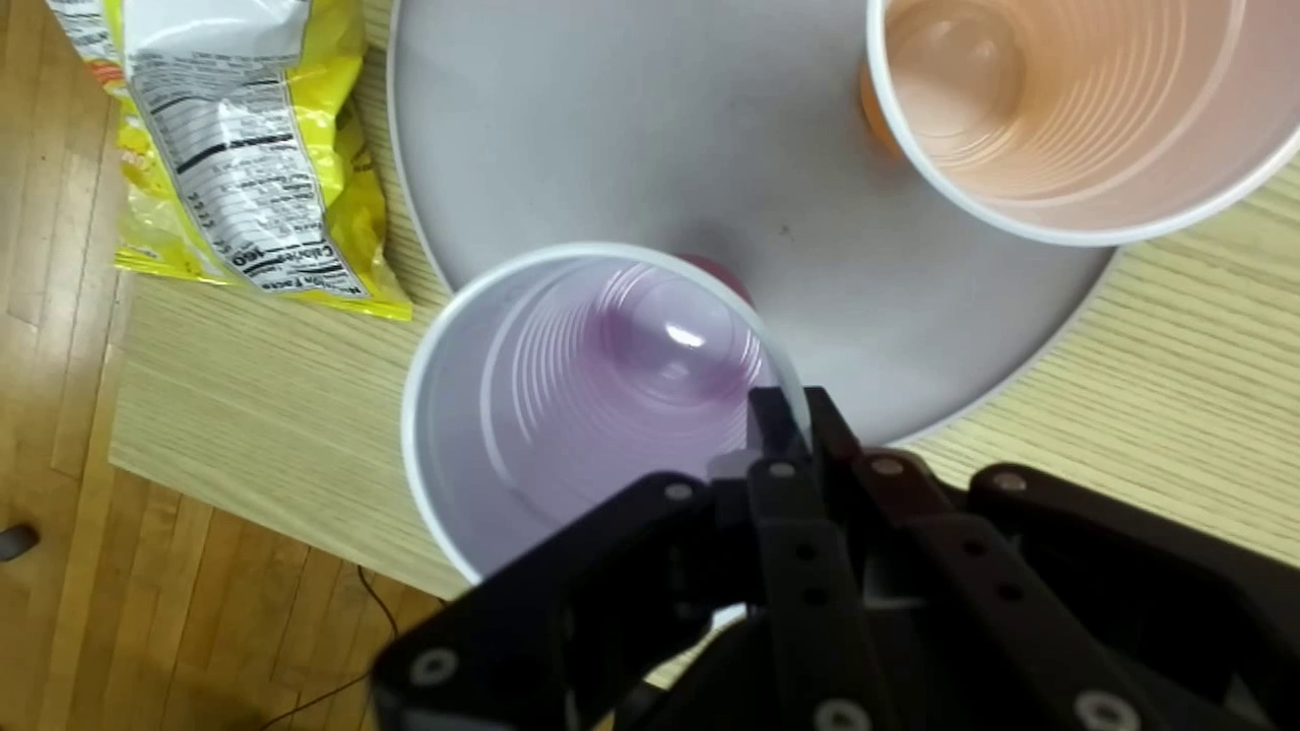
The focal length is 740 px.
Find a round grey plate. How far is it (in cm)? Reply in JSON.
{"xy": [643, 123], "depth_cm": 27.5}
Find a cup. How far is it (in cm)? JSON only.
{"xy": [1094, 115], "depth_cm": 21.8}
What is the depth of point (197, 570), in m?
1.312
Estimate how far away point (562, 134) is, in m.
0.280
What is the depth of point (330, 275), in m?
0.278
